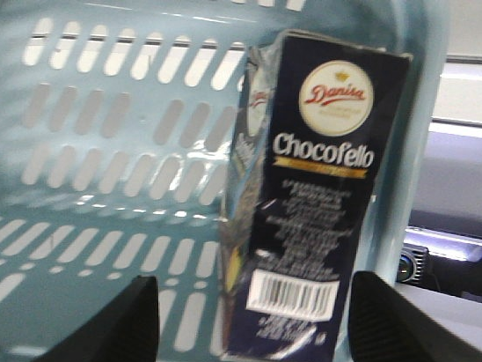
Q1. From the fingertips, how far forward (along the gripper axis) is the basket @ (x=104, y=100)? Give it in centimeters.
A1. Around 19.1 cm.

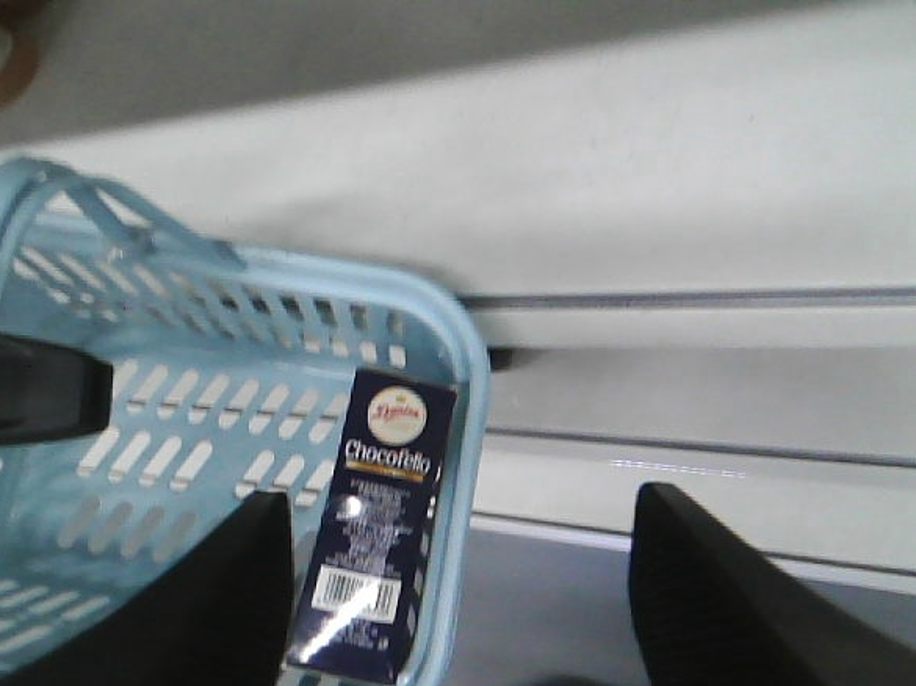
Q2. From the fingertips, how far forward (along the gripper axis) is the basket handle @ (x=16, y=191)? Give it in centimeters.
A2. Around 15.2 cm.

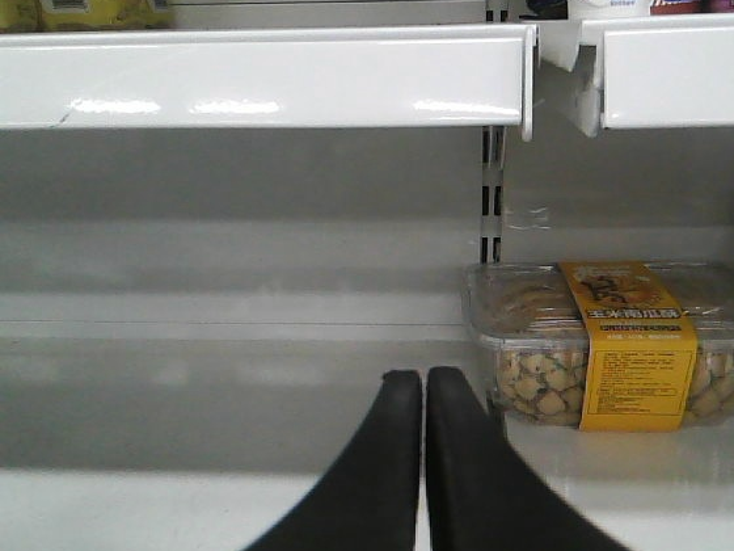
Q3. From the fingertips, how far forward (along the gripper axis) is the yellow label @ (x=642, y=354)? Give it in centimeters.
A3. Around 29.3 cm.

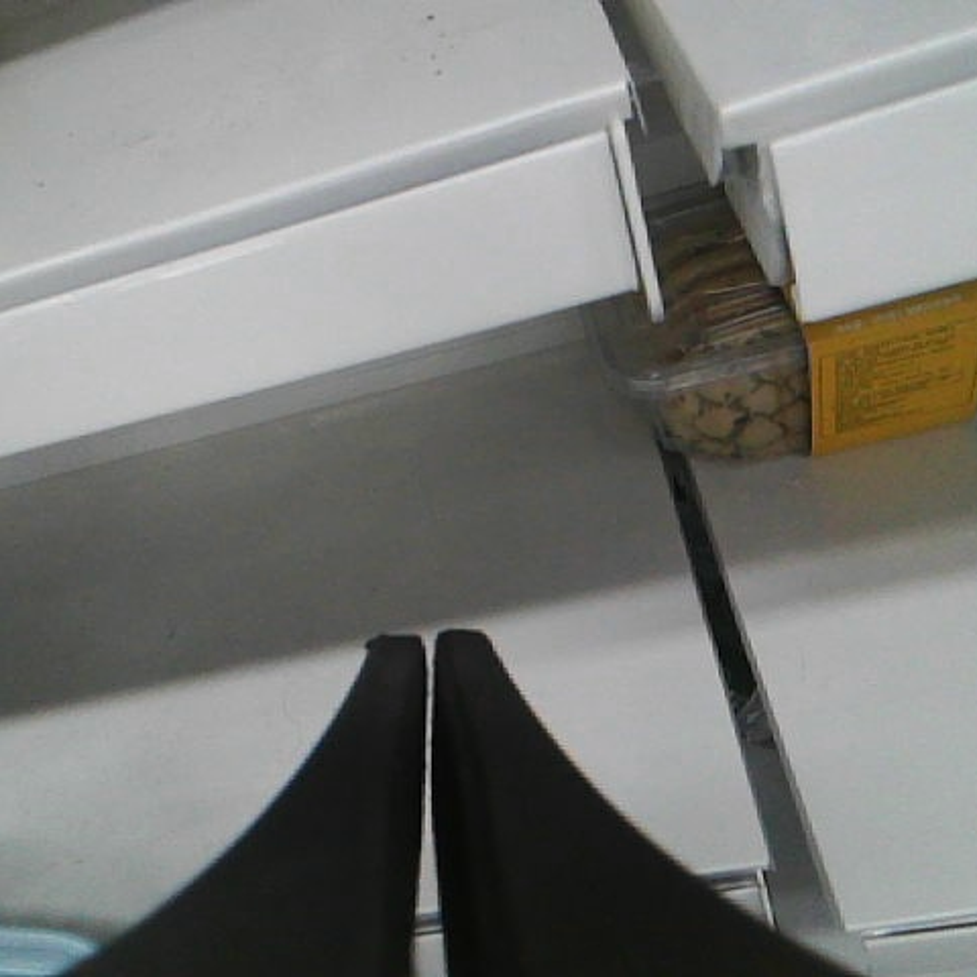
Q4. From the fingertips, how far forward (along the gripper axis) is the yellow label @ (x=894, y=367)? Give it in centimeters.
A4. Around 31.7 cm.

